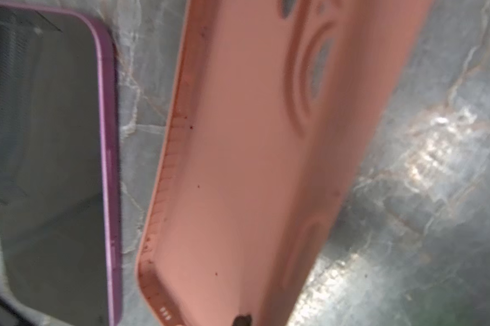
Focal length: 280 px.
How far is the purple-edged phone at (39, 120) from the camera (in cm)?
14.3
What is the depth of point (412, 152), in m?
0.097
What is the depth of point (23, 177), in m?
0.145
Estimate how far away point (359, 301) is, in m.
0.117
